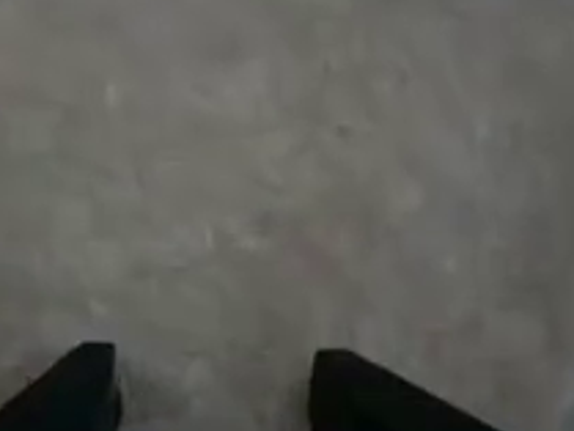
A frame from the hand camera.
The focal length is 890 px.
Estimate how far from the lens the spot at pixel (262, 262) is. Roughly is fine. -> roughly 11 cm
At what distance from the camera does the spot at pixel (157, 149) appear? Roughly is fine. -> roughly 11 cm
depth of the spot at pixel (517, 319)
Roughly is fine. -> roughly 12 cm
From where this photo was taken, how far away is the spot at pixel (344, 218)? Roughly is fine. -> roughly 11 cm
